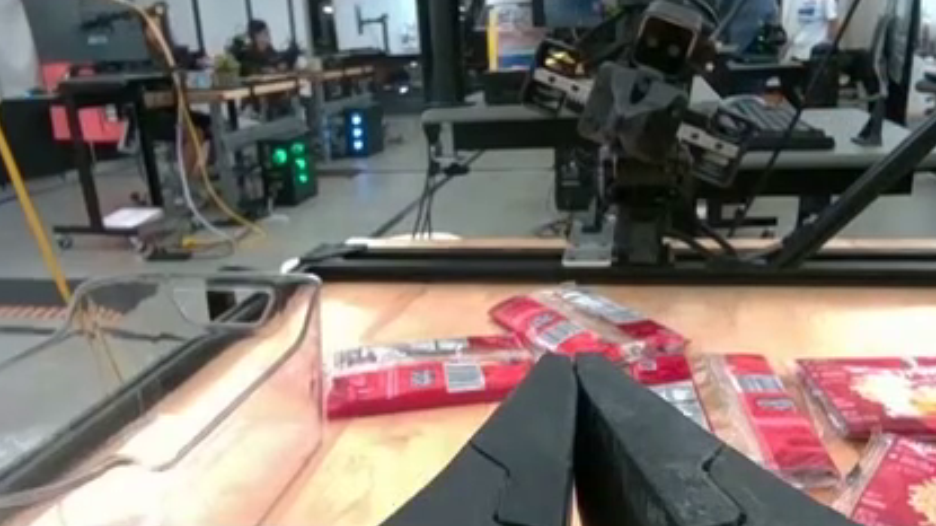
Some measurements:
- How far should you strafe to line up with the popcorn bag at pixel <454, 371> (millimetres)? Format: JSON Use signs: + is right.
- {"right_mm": -52}
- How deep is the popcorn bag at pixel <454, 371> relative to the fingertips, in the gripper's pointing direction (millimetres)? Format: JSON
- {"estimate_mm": 390}
